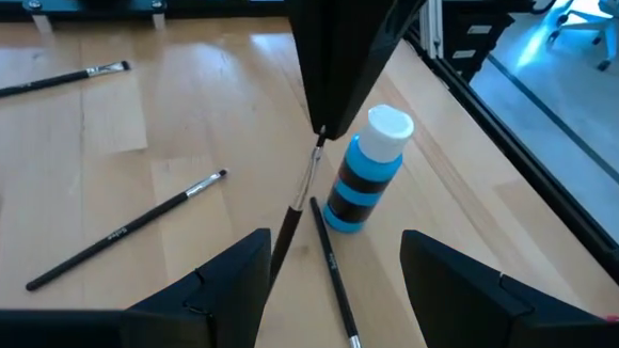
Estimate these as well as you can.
**Let me know how far beyond the spot at pixel (191, 285) the spot at pixel (79, 214) sits along the viewing direction. Report lengths in centimeters.**
About 16.2cm

**Depth reading at the spot at pixel (358, 156) in centimeters?**
About 20.5cm

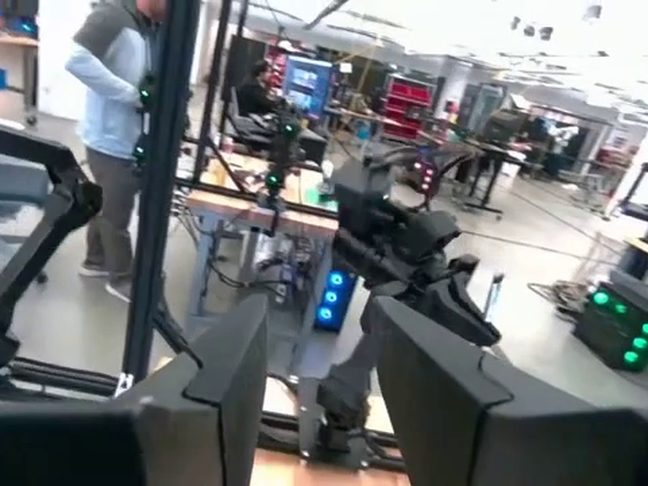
**Let me know how far beyond the spot at pixel (128, 176) the spot at pixel (390, 97) sits along the viewing direction. Report lengths in centimeters.**
About 346.4cm

**Depth reading at the spot at pixel (263, 231) in centimeters?**
About 197.8cm

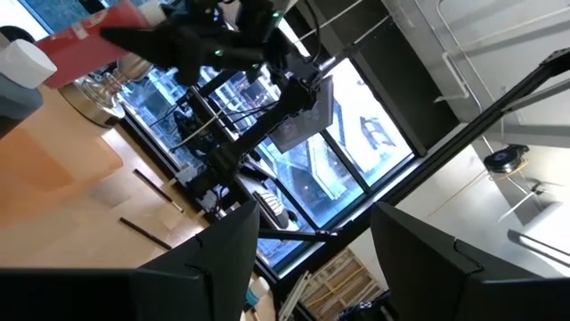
**Let me know how far beyond the spot at pixel (254, 185) the spot at pixel (481, 63) sits along the viewing direction. Report lengths in centimeters.**
About 159.3cm

**Depth reading at the spot at pixel (516, 301) in centimeters?**
About 4.6cm

